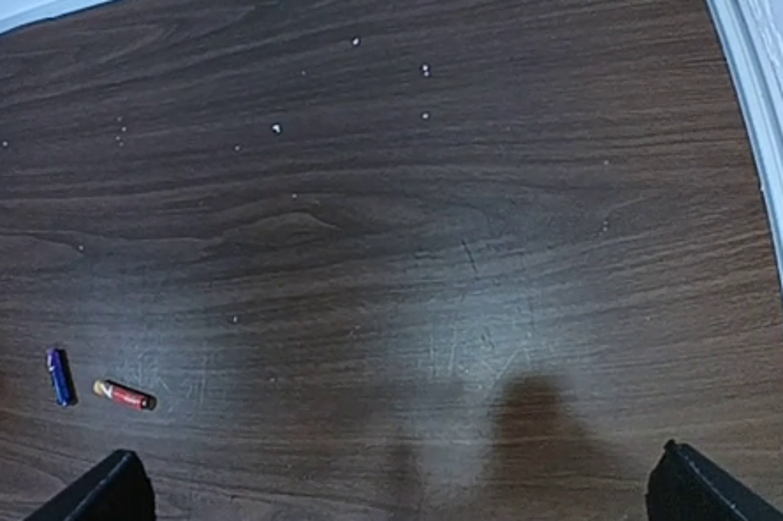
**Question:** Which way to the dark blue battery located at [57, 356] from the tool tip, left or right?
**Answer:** Should be left.

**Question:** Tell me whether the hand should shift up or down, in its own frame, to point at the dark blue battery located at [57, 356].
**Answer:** You'd move down.

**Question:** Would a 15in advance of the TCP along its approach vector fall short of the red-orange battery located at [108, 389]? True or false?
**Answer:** false

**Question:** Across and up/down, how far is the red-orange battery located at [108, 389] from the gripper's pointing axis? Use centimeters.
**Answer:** Move the gripper 20.0cm left and 19.6cm down.

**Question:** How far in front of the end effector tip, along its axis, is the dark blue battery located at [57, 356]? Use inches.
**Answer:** Roughly 9.2in ahead of the tips.

